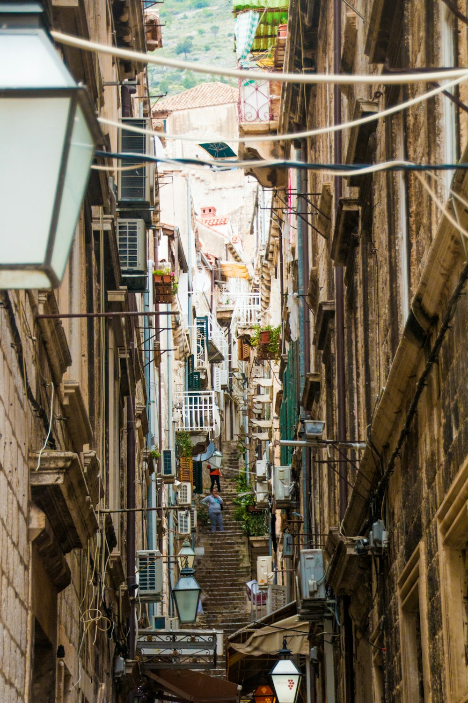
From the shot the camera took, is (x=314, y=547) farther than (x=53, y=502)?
Yes

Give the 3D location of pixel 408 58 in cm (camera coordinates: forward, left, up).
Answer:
(814, -129, 217)

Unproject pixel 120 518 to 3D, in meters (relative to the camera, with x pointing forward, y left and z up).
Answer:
(18.17, 1.88, -2.76)

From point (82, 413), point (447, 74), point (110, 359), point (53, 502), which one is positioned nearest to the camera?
point (447, 74)

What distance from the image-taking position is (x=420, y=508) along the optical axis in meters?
7.53

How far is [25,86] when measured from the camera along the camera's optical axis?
3756mm

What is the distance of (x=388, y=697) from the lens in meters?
9.62

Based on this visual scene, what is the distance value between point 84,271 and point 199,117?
2569 inches

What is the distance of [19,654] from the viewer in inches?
269

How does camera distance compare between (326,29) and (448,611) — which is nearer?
(448,611)

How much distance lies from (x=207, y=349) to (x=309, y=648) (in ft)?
115

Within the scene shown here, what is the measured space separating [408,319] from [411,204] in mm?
1384

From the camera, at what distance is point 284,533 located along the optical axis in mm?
30109

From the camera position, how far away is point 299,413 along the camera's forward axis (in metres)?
22.6

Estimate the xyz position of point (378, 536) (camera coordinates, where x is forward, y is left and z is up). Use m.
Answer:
(9.54, -1.25, -1.61)

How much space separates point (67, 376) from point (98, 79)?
3.41 meters

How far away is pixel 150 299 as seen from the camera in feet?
87.6

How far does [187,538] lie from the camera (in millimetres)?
40719

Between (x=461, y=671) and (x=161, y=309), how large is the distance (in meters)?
28.4

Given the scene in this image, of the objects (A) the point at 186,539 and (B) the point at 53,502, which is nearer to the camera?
(B) the point at 53,502

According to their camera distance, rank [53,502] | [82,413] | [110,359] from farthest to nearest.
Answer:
1. [110,359]
2. [82,413]
3. [53,502]

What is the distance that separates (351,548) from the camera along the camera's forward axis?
11312mm

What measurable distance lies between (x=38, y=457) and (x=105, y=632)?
7402mm
